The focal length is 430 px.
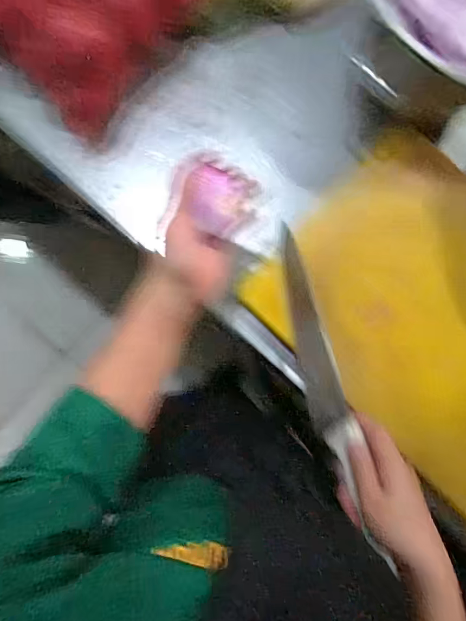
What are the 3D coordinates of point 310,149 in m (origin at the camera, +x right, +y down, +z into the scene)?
(0.101, -0.211, 0.563)

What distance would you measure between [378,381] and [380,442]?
221mm

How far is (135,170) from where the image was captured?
55.8cm

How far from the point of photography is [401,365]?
58.6 cm

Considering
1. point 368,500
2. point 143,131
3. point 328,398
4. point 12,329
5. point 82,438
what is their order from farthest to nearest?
point 12,329 > point 143,131 > point 328,398 > point 368,500 > point 82,438

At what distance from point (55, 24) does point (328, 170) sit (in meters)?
0.345

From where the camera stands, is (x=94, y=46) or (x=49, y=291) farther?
(x=49, y=291)

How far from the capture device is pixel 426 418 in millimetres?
604

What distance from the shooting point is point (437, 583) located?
1.186 ft

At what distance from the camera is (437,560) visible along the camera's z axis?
1.210 feet

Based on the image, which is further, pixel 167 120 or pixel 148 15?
pixel 167 120

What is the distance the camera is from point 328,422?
17.62 inches

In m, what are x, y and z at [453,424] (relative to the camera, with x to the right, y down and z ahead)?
(0.302, 0.156, 0.590)

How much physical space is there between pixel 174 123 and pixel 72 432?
0.409m

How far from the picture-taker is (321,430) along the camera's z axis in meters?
0.458

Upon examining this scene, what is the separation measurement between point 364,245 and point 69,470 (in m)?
0.449

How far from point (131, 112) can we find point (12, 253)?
4.092 feet

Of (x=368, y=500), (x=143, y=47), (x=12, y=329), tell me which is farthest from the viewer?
(x=12, y=329)

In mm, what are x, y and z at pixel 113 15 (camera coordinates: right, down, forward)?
(-127, -314, 458)

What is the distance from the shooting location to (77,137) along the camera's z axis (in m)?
0.553

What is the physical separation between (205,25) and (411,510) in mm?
576

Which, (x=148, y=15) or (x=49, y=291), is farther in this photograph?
(x=49, y=291)

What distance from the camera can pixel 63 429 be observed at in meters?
0.324
